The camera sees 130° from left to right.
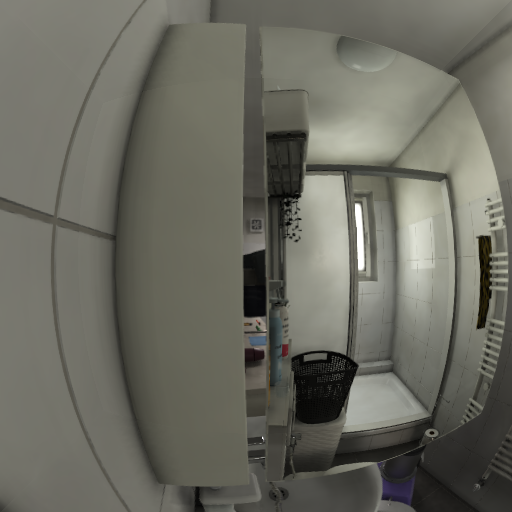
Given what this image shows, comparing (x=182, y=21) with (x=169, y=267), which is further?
(x=182, y=21)

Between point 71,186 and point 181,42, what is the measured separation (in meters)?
0.25

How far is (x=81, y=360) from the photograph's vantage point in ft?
0.35

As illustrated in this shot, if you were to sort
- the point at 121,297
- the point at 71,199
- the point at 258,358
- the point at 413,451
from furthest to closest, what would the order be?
the point at 258,358
the point at 413,451
the point at 121,297
the point at 71,199

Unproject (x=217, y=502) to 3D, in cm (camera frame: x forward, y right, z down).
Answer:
(20.4, -6.2, 39.7)

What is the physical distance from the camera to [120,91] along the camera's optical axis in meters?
0.14

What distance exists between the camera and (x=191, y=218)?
0.18 meters

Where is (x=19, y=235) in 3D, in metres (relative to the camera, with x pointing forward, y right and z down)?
(0.062, -0.107, -0.009)

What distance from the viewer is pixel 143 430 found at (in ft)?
0.54

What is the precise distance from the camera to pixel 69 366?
0.09m

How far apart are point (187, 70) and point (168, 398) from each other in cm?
34.7

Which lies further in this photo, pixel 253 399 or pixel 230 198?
pixel 253 399

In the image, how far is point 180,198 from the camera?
7.26 inches

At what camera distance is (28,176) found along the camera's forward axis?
6.3cm

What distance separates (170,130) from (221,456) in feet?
1.12

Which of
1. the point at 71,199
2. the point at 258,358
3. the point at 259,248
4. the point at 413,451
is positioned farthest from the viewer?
the point at 259,248

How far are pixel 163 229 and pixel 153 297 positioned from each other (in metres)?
0.06

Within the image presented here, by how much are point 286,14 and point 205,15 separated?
37.4 cm

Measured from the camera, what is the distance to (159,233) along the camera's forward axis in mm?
180

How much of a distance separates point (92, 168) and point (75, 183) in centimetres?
2.5

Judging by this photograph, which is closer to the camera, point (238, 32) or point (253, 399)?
point (238, 32)

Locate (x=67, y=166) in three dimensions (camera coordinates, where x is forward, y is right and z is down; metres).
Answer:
(0.095, -0.113, -0.054)

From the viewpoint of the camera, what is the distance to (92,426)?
94 mm
